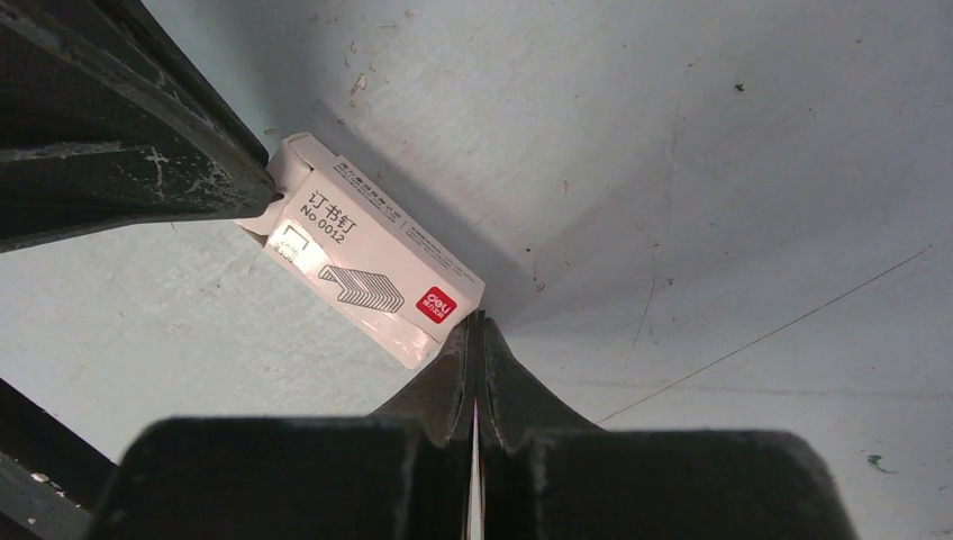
The breadth of the white-and-red cardboard box at (348, 242) is about three centimetres.
At its longest, the white-and-red cardboard box at (348, 242) measures roughly six centimetres.
